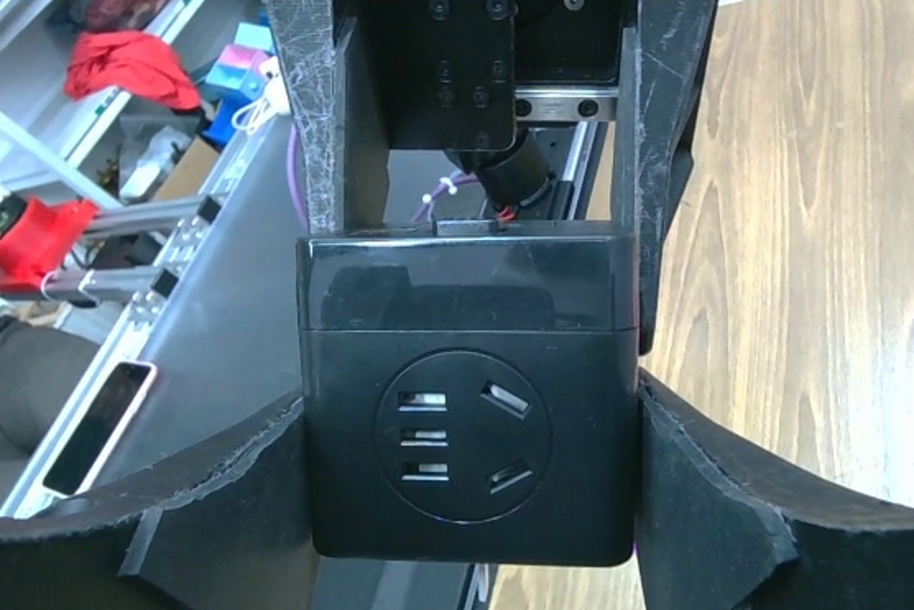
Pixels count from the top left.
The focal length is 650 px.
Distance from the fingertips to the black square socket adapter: 40 mm.
